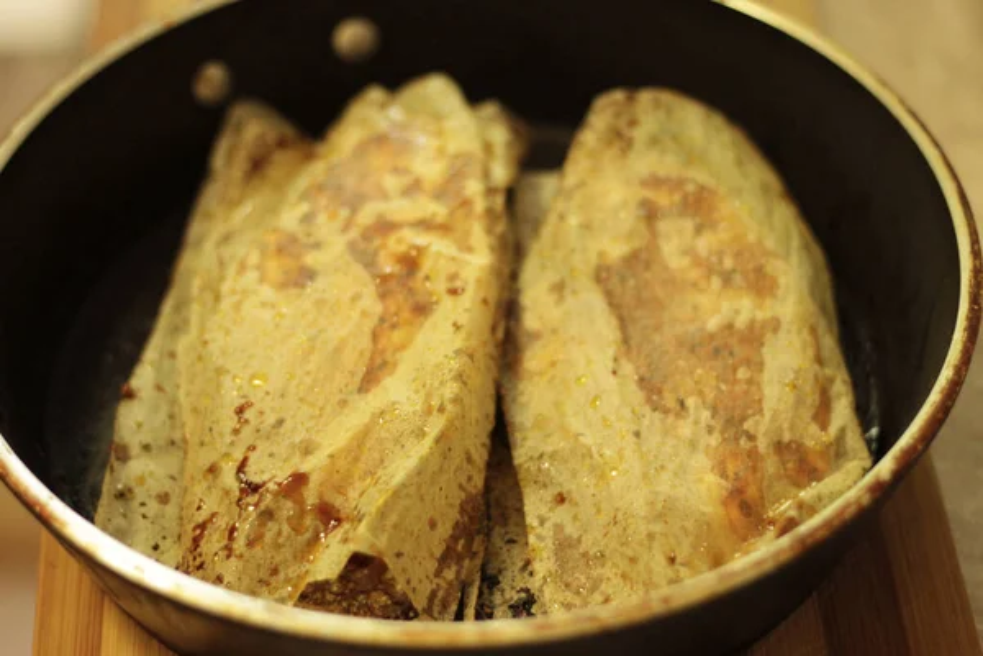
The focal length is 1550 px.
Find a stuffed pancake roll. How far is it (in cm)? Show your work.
Location: (349, 361)
Edges: (300, 602), (418, 81)
Size in pixels = sqrt((418 - 300)**2 + (602 - 81)**2) = 534 px
Real size ~ 14.5 cm
Depth = focal length * real size / size in pixels = 1550 * 14.5 / 534 = 42.1 cm
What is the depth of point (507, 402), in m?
0.429
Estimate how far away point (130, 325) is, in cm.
49.8
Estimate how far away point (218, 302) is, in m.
0.446
